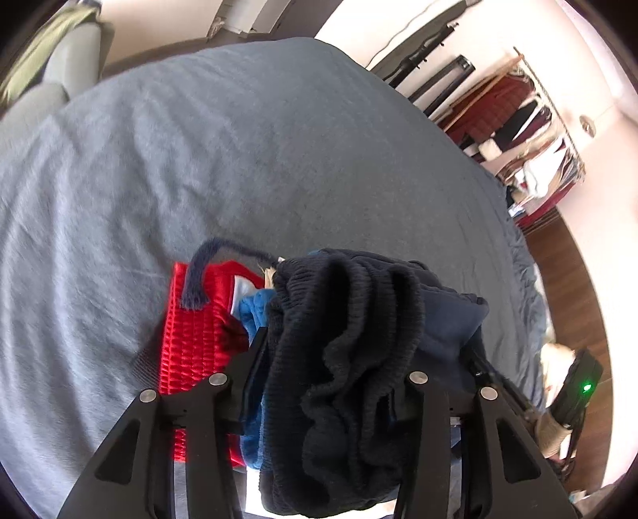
Operator: camera to the point at 229,370 distance pls
I need it in centimetres.
Robot: Depth: 8.2 cm.
Operator: What is the depth value of the point at 329,313 in centimetres?
Robot: The point at 329,313 sits about 8.9 cm away.
Operator: Compute the depth difference, the point at 187,82 minus the point at 407,395. I need it in centimetres.
Robot: Approximately 19.7 cm.
Operator: need distance the point at 199,308 to the point at 229,370
I need it in centimetres.
Robot: About 6.2 cm, straight-line.
Operator: How far is the point at 407,395 from the point at 329,313 in centimetres?
Robot: Roughly 4.1 cm.
Operator: Estimate the camera's range to the point at 230,138. I need it in centimetres.
Robot: I'd say 26.8 cm.
Operator: Along the viewing direction, how far away is the point at 503,276 in centimetres?
Robot: The point at 503,276 sits about 68.4 cm away.
